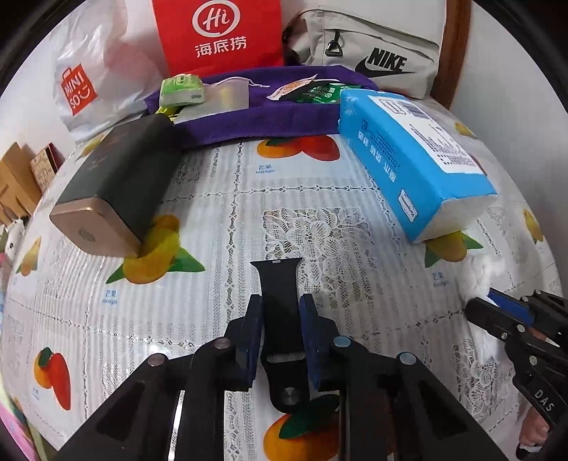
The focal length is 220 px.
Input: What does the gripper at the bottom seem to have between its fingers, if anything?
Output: A slim black object, like a remote
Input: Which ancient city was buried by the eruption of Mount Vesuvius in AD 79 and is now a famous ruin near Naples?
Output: The city was Pompeii.
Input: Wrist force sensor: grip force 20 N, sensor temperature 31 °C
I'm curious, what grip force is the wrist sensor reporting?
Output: 20 N
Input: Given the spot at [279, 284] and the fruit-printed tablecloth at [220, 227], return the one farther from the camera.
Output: the fruit-printed tablecloth
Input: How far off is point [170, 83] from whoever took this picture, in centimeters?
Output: 18.8 cm
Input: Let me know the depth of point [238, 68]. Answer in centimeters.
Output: 30.6 cm
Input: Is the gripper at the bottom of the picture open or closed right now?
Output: Partly open
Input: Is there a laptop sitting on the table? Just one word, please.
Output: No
